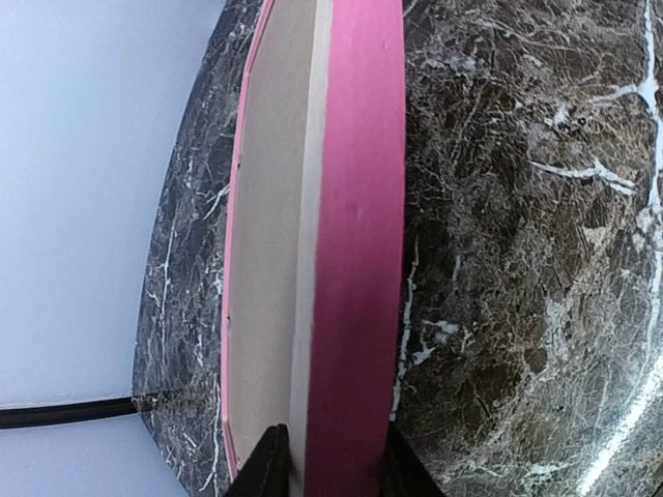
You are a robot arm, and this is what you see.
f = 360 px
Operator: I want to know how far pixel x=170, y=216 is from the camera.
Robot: 20.6 inches
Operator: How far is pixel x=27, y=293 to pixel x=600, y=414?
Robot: 29.2 inches
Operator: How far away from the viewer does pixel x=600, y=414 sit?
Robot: 6.1 inches
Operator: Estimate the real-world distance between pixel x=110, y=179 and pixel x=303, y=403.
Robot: 22.9 inches
